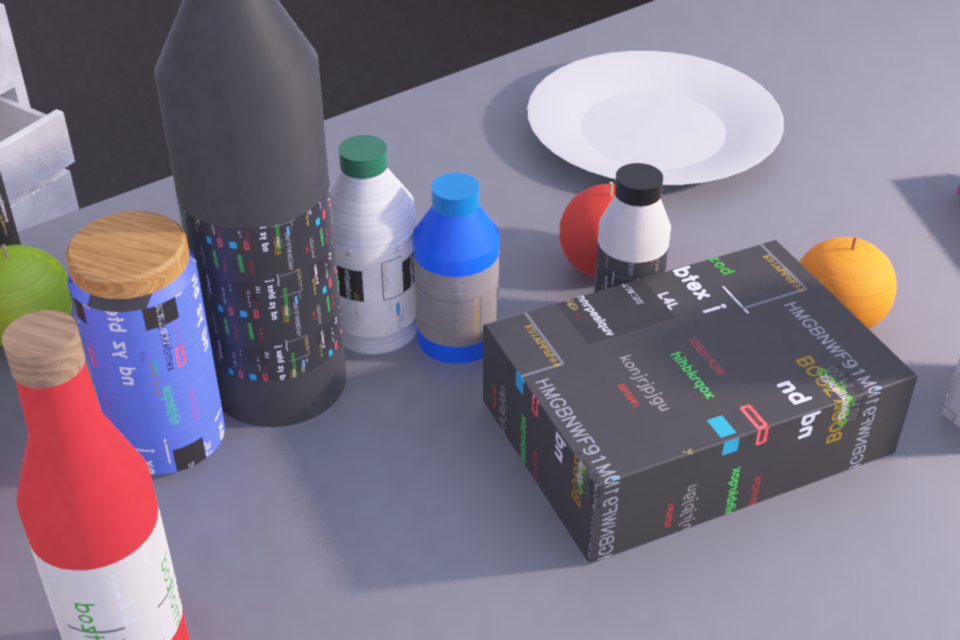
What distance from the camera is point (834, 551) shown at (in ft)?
2.436

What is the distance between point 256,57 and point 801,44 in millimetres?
686

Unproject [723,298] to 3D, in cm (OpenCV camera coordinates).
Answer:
(15.3, -1.3, 81.3)

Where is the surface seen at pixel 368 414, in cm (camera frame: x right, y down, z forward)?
(-7.1, 6.0, 82.8)

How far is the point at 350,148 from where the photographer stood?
0.802 m

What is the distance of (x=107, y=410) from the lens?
75.7 cm

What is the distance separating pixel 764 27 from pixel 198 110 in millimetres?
713

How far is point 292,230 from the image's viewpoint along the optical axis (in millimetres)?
730

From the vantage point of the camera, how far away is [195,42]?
665 mm

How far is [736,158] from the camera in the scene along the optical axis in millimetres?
1032

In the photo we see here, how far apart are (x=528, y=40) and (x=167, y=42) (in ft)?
6.747

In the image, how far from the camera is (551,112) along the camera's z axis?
3.555ft

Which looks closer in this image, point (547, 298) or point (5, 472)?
point (5, 472)

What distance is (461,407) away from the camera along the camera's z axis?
832 millimetres

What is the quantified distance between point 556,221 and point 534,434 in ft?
0.882

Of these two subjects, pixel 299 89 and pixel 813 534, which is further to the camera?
pixel 813 534

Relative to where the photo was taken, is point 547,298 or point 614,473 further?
point 547,298
